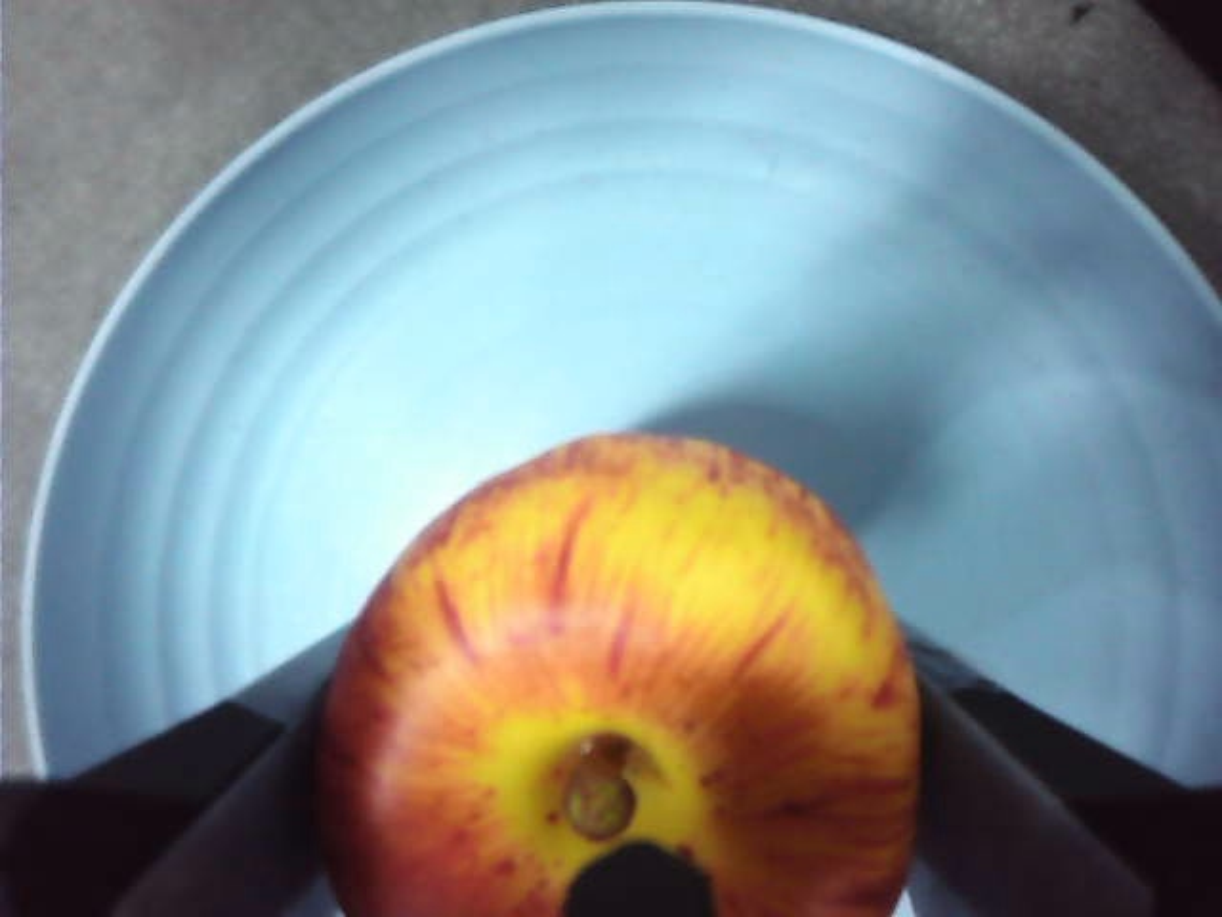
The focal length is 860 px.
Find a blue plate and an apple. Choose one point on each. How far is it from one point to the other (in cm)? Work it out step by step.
Blue plate: at (760, 230), depth ≈ 14.3 cm
Apple: at (638, 640), depth ≈ 8.1 cm
Gap across the image ≈ 5.9 cm
Depth gap = 14.3 - 8.1 = 6.2 cm
Distance = sqrt(gap across the image^2 + depth gap^2) = sqrt(5.9^2 + 6.2^2) = 8.6 cm
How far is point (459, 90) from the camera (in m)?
0.13
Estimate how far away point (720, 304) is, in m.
0.15
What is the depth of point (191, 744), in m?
0.09
